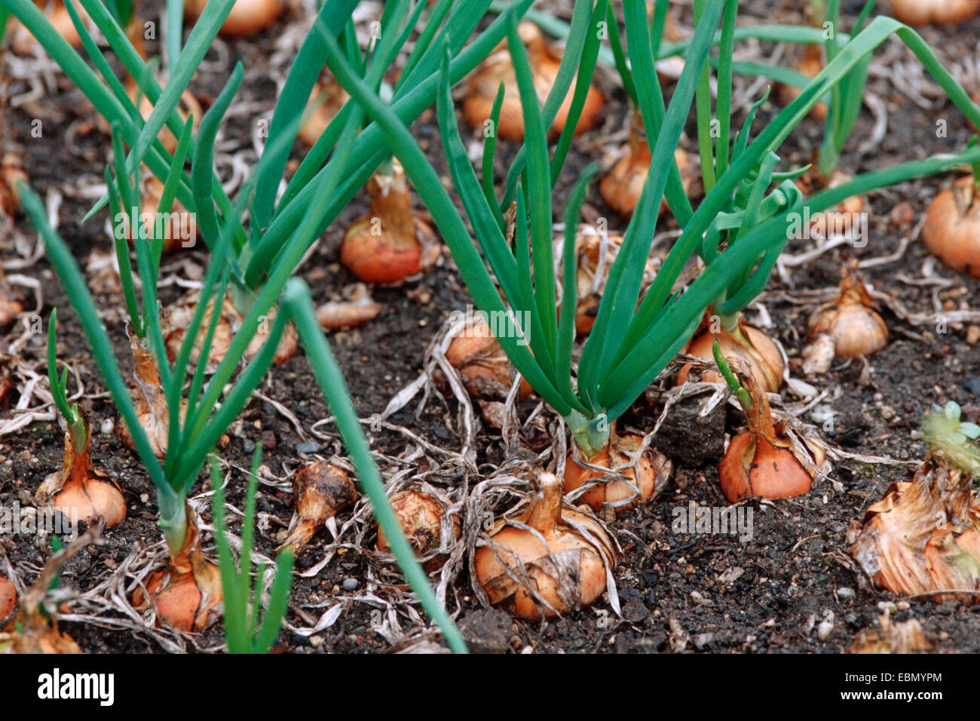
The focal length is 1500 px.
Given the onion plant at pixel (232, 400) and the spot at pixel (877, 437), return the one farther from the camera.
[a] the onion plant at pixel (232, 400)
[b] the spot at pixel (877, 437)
b
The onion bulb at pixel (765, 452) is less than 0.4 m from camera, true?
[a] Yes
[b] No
b
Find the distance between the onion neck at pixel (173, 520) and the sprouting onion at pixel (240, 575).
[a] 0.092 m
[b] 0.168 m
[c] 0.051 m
c
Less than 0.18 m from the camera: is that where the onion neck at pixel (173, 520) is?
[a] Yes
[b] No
b
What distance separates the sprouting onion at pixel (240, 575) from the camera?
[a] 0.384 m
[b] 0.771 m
a
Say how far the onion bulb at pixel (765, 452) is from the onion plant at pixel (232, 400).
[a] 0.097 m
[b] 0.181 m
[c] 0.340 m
b
